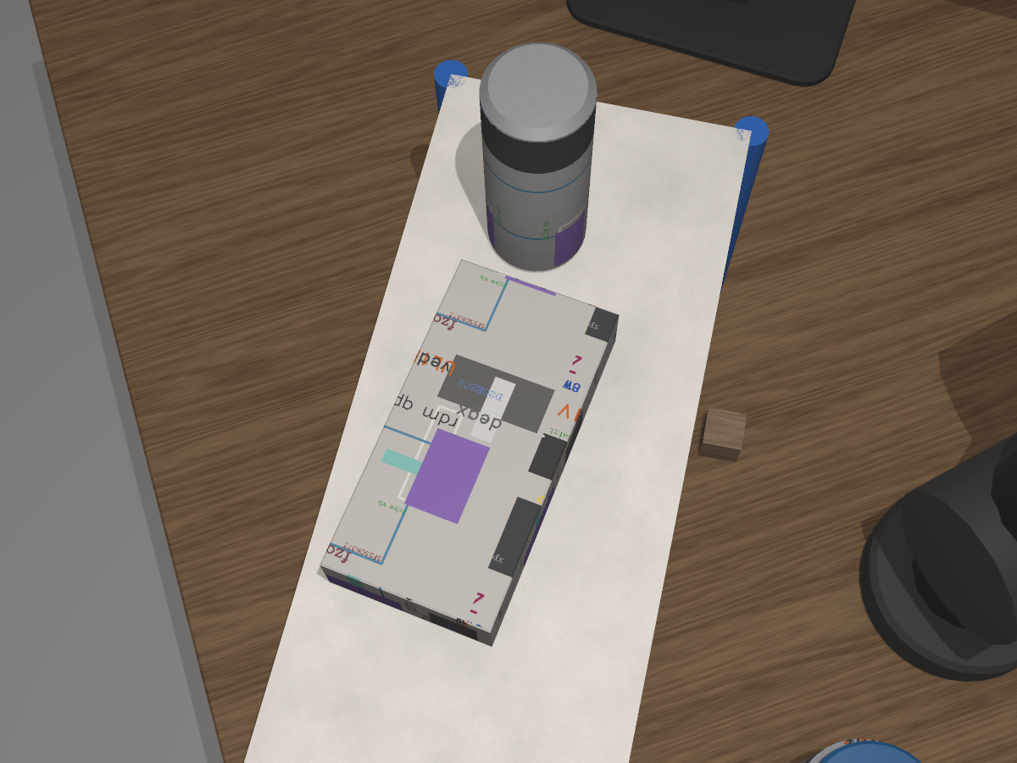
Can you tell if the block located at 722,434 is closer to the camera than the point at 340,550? No.
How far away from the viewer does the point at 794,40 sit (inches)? 40.6 in.
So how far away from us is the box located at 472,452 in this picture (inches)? 24.8 in.
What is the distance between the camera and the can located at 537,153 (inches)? 23.3 in.
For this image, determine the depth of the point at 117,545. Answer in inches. 70.9 in.
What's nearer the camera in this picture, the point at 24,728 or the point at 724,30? The point at 724,30.
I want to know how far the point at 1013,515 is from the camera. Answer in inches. 26.6 in.
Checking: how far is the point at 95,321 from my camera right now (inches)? 76.0 in.
